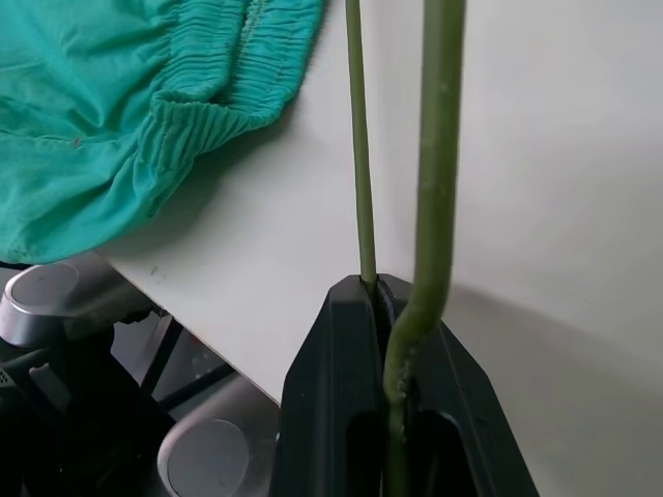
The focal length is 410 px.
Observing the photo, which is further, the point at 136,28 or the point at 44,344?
the point at 44,344

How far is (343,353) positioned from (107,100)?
136 millimetres

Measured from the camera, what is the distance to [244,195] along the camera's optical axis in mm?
138

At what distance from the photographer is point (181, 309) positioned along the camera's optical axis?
148mm

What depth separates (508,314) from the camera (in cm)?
9.7

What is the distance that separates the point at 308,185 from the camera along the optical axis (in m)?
0.128

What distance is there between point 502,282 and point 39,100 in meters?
0.173

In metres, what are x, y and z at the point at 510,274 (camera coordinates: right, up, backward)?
(0.044, -0.006, -0.097)

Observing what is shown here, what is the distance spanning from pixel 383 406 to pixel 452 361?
0.014m

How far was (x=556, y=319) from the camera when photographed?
3.65 inches

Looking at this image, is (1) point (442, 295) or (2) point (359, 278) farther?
(2) point (359, 278)

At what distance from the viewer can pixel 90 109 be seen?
152 millimetres

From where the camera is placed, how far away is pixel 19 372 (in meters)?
0.326

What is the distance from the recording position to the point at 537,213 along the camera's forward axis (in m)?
0.096

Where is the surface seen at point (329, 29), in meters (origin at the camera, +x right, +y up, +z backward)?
(0.001, 0.071, -0.130)

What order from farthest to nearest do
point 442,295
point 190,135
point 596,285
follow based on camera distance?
point 190,135
point 596,285
point 442,295

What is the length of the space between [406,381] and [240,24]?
13.1 centimetres

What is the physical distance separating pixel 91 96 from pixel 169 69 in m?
0.035

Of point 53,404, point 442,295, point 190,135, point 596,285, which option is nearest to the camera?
point 442,295

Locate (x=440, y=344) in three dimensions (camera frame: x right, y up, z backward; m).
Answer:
(0.019, -0.016, -0.068)

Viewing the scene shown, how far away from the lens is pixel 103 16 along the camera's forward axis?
5.58 inches

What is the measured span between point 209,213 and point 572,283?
11.3cm

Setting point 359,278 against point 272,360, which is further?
point 272,360
